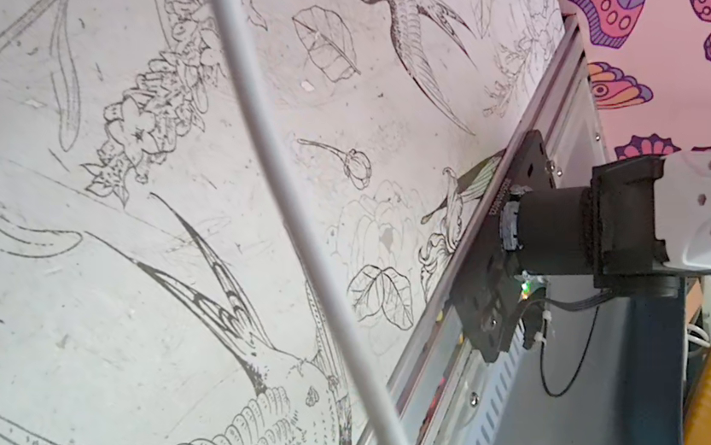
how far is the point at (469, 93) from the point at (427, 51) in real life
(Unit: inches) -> Around 2.3 in, point to point.
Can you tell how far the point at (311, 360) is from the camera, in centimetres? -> Around 26.9 cm.
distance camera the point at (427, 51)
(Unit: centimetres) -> Close to 36.5 cm.
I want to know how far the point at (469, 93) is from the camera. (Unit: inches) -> 16.0 in, roughly.
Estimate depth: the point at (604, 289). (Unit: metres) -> Its depth is about 0.377 m.
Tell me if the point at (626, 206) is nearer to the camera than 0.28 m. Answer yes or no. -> No
